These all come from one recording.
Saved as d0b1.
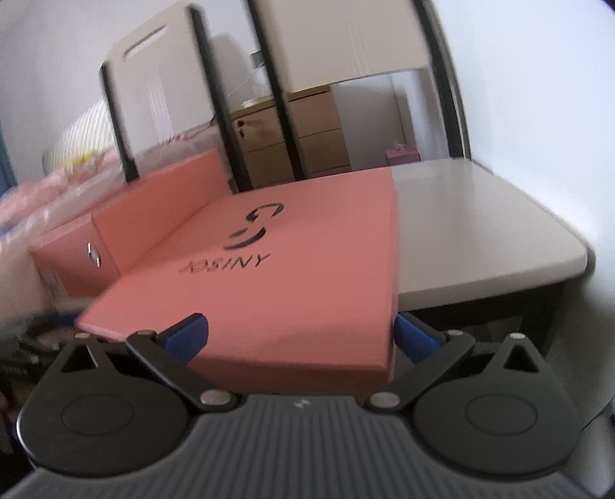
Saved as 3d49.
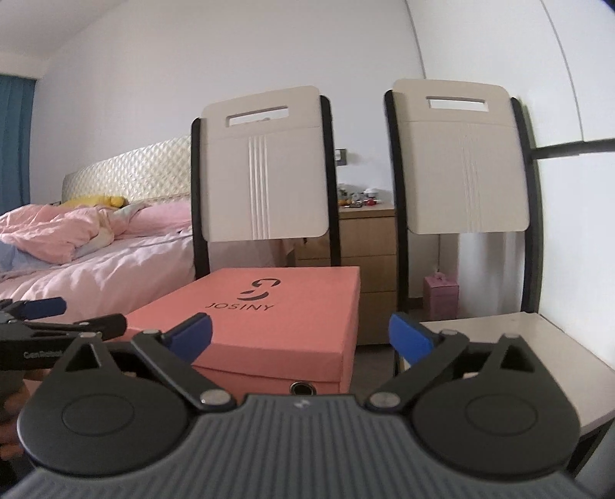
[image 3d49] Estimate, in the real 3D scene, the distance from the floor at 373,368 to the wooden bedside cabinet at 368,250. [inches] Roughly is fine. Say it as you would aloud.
Nineteen inches
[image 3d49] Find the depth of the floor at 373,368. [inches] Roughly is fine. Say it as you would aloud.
Forty-two inches
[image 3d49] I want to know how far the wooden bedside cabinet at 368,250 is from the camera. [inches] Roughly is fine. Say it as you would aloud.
Forty-one inches
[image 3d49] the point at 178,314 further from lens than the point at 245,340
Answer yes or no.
Yes
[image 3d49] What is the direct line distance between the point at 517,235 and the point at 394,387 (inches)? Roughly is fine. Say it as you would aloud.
Thirty inches
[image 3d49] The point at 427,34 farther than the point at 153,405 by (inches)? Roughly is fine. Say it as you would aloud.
Thirty-eight inches
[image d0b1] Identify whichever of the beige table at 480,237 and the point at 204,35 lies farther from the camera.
The point at 204,35
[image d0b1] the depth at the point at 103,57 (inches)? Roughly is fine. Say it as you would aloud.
Forty-eight inches
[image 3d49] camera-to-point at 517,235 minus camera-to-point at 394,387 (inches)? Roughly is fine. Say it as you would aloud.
Twenty-one inches
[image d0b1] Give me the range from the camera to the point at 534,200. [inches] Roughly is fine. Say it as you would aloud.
Ten inches
